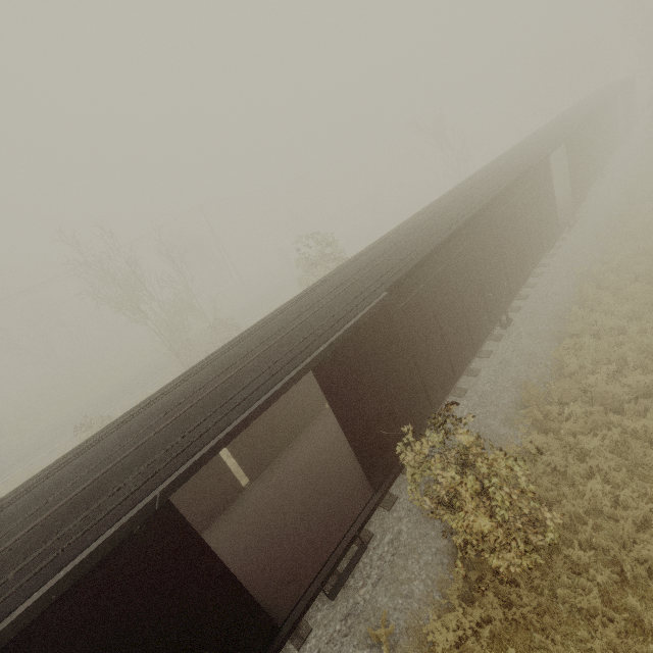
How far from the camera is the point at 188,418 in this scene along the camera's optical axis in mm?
5070

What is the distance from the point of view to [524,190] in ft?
40.1

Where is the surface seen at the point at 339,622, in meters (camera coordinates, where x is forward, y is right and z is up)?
(6.29, 0.25, -5.71)

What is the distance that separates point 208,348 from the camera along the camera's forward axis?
2308 cm

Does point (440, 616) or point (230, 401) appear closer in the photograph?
point (230, 401)

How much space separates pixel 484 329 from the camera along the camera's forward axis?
10.2 metres

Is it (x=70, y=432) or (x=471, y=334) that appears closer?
(x=471, y=334)

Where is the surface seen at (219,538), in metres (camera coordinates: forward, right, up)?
(7.55, -2.47, -4.90)

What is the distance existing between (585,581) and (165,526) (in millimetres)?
6989

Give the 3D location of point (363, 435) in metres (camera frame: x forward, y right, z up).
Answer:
(6.61, 0.75, -2.20)

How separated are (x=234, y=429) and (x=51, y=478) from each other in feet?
10.0

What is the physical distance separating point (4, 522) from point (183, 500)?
3675 millimetres

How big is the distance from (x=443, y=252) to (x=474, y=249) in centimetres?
181

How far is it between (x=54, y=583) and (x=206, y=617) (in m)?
2.16

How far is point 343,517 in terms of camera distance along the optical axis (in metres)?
6.71

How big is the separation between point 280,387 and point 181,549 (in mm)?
2463

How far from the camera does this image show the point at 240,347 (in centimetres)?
677

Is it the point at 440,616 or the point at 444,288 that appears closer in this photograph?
the point at 440,616

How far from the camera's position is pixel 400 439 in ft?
24.3

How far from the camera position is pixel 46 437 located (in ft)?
79.0

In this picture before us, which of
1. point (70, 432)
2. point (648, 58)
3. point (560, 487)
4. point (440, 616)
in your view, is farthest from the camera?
point (648, 58)

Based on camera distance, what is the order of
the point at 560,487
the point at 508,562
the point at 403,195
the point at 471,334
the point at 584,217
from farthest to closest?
the point at 403,195, the point at 584,217, the point at 471,334, the point at 560,487, the point at 508,562
